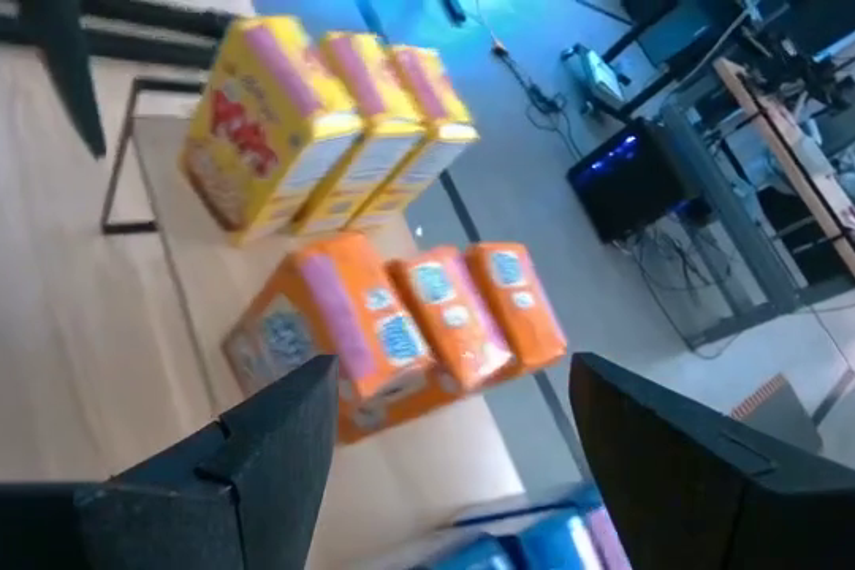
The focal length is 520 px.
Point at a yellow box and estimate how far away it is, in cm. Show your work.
Pixel: (277, 124)
Opposite edges: (216, 61), (308, 195)
Apparent size = √((308 − 216)² + (195 − 61)²) = 163 px
Actual size ≈ 8.8 cm
Depth = focal length × actual size ÷ apparent size = 520 × 8.8 ÷ 163 = 28.1 cm
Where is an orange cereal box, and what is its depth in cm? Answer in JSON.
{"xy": [326, 309], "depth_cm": 21.4}
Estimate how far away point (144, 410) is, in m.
0.400
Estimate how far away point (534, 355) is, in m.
0.270
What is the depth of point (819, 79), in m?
2.624
